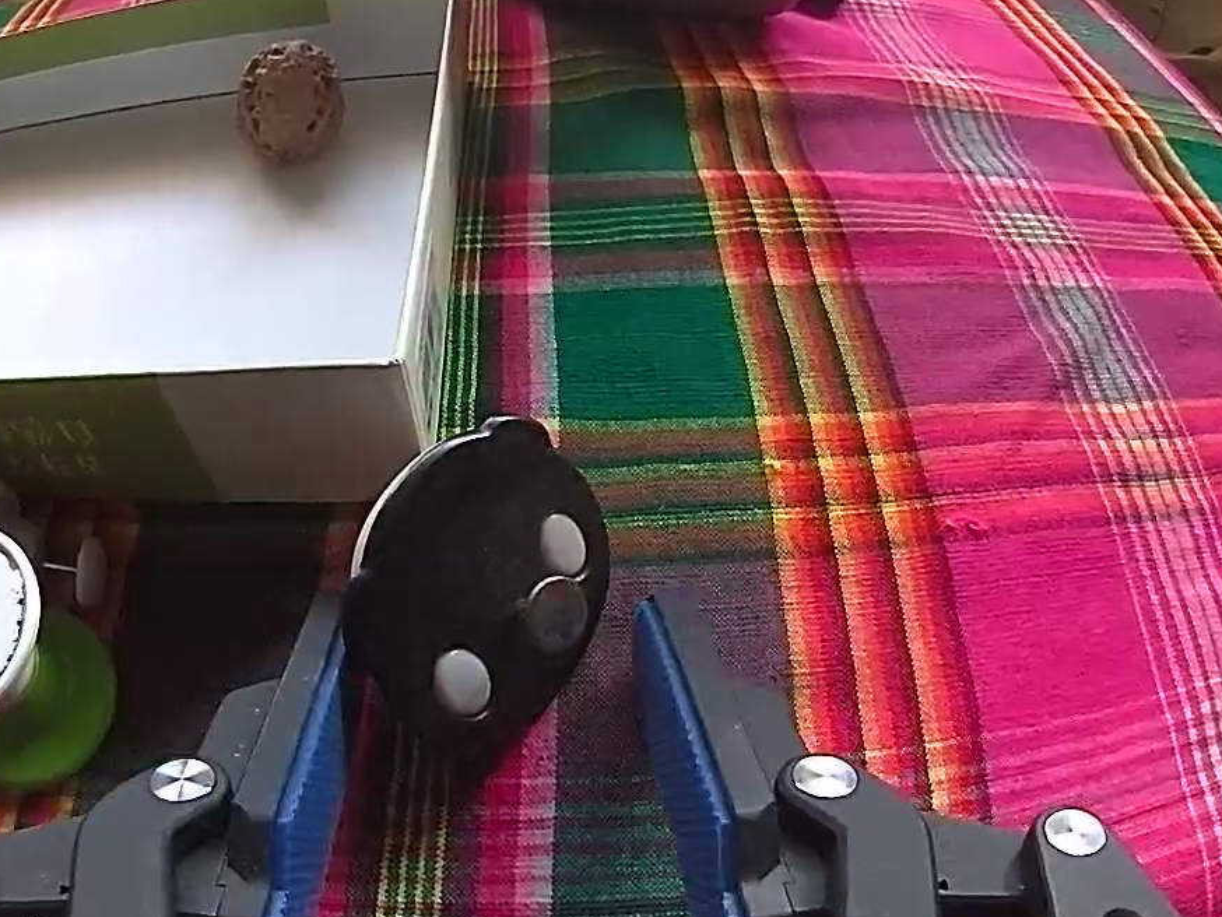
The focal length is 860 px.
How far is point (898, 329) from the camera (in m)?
0.166
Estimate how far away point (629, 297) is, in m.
0.177
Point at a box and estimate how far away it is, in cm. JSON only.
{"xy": [113, 302], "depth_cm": 18.7}
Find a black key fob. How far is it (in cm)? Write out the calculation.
Location: (478, 573)
Edges: (383, 696), (576, 471)
Span in the image = √((576 − 383)² + (696 − 471)²) = 296 px
Actual span ≈ 4.0 cm
Distance = focal length × actual span / span in the image = 860 × 4.0 / 296 = 11.6 cm
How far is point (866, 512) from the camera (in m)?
0.140
